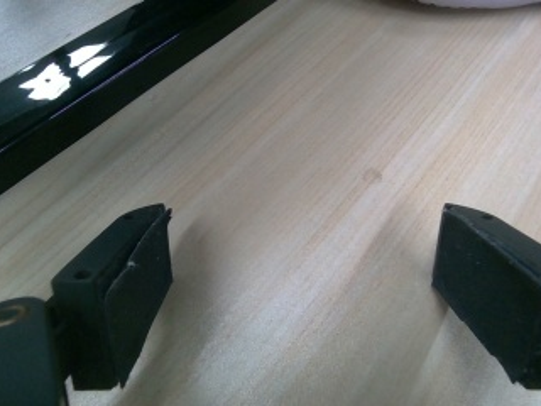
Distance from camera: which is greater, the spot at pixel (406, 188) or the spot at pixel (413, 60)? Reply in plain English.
The more distant is the spot at pixel (413, 60).
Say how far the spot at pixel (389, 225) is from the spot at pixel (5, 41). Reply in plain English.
Estimated: 17.0 cm.
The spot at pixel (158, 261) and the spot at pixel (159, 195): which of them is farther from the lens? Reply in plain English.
The spot at pixel (159, 195) is deeper.
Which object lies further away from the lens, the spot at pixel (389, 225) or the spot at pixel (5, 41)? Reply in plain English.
That's the spot at pixel (5, 41).
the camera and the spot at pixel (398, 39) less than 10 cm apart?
no
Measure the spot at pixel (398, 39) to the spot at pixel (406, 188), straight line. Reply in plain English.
I get 7.4 cm.
